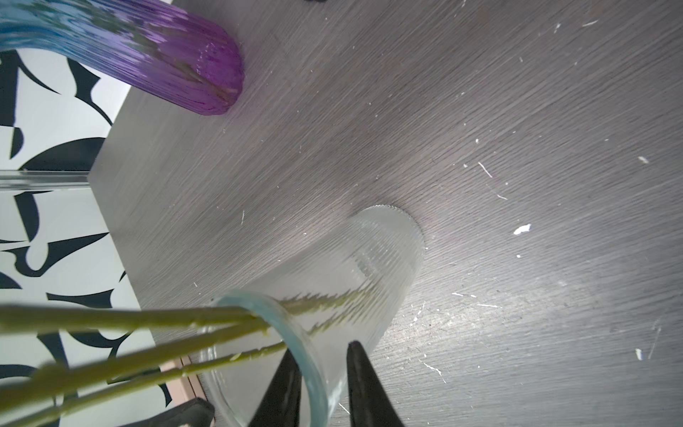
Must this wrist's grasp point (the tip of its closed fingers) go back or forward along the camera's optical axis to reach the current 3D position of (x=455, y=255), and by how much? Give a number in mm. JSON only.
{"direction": "forward", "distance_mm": 139}

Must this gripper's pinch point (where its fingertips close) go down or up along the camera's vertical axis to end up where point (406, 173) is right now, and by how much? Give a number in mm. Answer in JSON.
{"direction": "up", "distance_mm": 90}

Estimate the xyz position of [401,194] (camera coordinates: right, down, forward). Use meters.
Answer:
(0.076, -0.020, 0.250)

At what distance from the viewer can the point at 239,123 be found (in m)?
0.342

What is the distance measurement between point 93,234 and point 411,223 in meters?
0.784

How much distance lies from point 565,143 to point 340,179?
19.6 centimetres

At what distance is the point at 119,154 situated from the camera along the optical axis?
52.3cm

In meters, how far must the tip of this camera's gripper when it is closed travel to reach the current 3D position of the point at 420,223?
0.183

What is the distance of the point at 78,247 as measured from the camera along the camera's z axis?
0.583 m

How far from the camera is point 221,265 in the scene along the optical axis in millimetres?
406

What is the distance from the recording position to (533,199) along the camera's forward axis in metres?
0.200

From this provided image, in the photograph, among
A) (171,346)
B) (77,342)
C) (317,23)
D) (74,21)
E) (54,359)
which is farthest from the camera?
(77,342)

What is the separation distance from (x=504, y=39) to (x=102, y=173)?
31.01 inches

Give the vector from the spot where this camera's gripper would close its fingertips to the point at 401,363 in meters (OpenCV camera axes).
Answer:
(0.085, 0.110, 0.182)

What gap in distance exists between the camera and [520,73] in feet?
0.631

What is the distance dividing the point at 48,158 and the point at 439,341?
0.827 m

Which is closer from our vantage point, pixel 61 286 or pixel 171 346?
pixel 171 346

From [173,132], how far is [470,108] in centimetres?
45.0

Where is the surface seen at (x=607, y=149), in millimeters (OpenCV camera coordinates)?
(205, -45, 175)

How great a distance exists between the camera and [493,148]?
0.207m

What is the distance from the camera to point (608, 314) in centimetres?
18.8

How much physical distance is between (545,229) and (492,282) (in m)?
0.060

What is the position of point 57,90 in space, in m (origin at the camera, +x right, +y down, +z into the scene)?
(-0.483, -0.209, 0.424)

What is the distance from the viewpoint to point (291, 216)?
1.058ft

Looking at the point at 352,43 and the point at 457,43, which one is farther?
the point at 352,43

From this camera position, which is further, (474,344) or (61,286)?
(61,286)

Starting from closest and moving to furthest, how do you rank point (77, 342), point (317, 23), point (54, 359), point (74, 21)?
point (74, 21) → point (317, 23) → point (54, 359) → point (77, 342)
